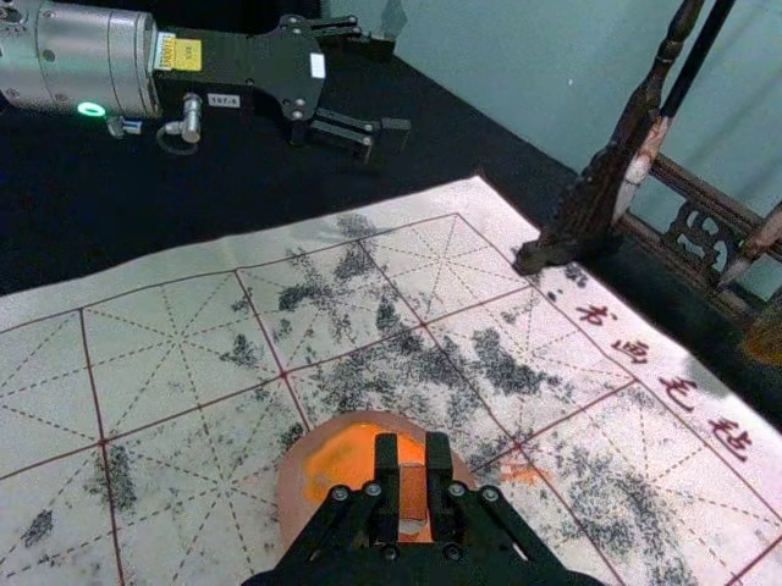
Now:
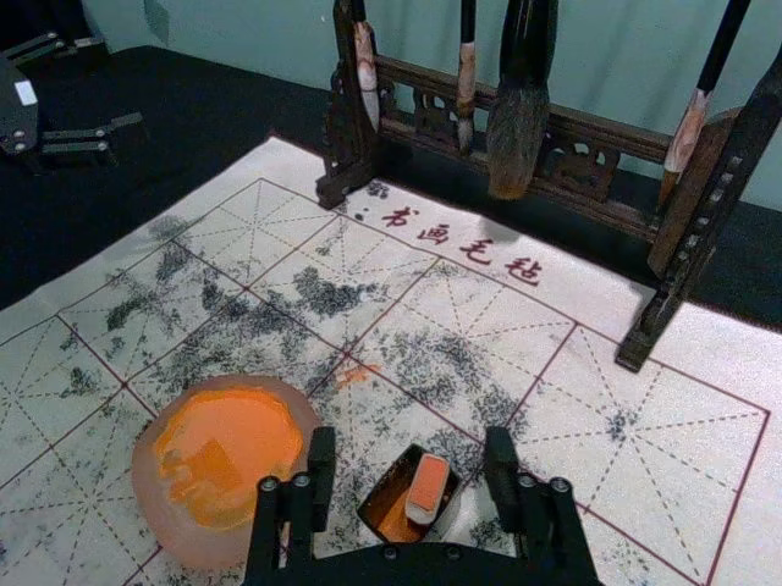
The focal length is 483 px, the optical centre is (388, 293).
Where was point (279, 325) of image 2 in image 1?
[450, 379]
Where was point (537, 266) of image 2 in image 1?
[745, 438]
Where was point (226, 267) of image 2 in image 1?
[407, 293]
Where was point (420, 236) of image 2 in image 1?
[615, 345]
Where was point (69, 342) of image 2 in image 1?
[240, 304]
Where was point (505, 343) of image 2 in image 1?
[698, 515]
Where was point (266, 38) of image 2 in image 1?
[499, 78]
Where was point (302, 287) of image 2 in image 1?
[480, 348]
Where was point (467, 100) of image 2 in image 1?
[764, 244]
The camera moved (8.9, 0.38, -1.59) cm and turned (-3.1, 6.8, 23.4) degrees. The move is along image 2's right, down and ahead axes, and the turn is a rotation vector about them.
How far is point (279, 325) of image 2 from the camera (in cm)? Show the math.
Same point in image 1: (450, 379)
Lens distortion: small
With the camera's turn undone = (450, 379) rotated by (3.1, -6.8, -23.4) degrees = (417, 333)
Disparity in x = 417 − 279 = 138 px
Pixels from centre = 417 − 388 = 29 px
Depth = (focal length × move right − pixels from centre × move ahead) ÷ disparity = (483 × 8.9 − 29 × (-1.59)) ÷ 138 = (4298.7 − (-46.11)) ÷ 138 = 4344.81 ÷ 138 = 31.5 cm
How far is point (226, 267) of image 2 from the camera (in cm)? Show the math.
Same point in image 1: (407, 293)
Lens distortion: small
With the camera's turn undone = (407, 293) rotated by (3.1, -6.8, -23.4) degrees = (344, 272)
Disparity in x = 344 − 226 = 118 px
Pixels from centre = 344 − 388 = -44 px
Depth = (focal length × move right − pixels from centre × move ahead) ÷ disparity = (483 × 8.9 − (-44) × (-1.59)) ÷ 118 = (4298.7 − 69.96) ÷ 118 = 4228.74 ÷ 118 = 35.8 cm
